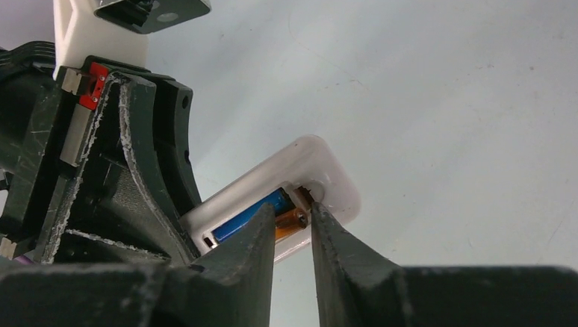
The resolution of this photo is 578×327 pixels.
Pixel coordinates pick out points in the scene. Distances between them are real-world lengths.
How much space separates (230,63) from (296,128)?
0.466 ft

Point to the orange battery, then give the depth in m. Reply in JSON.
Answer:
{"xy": [291, 221], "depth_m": 0.150}

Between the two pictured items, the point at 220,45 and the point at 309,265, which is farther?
the point at 220,45

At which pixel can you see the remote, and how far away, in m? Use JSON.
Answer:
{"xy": [332, 176], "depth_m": 0.154}

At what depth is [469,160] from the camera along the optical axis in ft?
1.24

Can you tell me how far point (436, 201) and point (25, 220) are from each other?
1.233ft

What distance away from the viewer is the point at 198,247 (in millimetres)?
165

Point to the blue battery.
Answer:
(246, 219)

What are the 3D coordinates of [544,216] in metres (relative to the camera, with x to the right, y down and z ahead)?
(0.286, 0.060, 0.351)

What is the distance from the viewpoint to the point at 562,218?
13.66 inches

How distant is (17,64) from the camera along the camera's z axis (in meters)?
0.16

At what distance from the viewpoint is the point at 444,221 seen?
37.1 centimetres

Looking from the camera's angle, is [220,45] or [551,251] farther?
[220,45]

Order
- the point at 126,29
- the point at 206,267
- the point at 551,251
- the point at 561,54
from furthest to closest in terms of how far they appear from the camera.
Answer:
the point at 561,54 → the point at 551,251 → the point at 126,29 → the point at 206,267

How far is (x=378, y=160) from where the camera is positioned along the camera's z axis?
0.40 meters

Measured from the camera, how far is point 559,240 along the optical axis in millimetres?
343

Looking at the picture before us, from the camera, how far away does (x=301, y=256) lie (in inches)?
15.65

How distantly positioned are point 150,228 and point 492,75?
1.383 feet

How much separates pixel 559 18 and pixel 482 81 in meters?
0.12

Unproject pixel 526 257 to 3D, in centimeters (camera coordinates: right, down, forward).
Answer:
(26.4, 10.5, 34.7)
